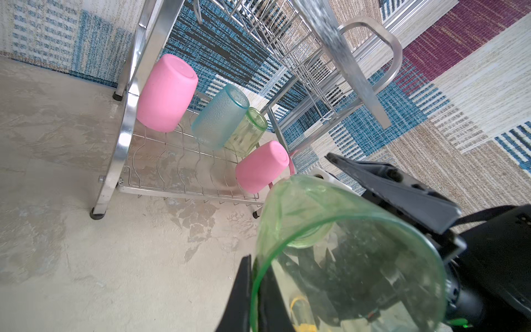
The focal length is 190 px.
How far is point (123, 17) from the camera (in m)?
0.324
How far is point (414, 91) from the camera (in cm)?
57.4
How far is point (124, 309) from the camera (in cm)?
22.4
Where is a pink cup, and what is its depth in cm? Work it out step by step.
Position in the image: (166, 95)
Endpoints: (150, 128), (183, 60)
Size in pixels = √((183 − 150)² + (128 − 60)²) = 76 px
Real size ≈ 11.9 cm
Depth = focal length × real size / size in pixels = 190 × 11.9 / 76 = 29.8 cm
